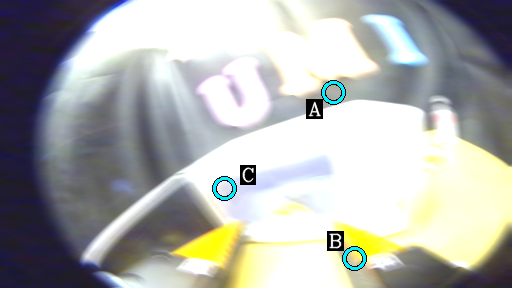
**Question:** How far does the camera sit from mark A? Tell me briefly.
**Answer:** Maybe 51.1 cm.

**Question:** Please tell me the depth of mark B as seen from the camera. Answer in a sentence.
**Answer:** It's 6.0 cm away.

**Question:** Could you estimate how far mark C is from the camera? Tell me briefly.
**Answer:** About 36.7 cm from the camera.

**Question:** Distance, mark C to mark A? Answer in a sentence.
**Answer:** That's roughly 50.8 cm.

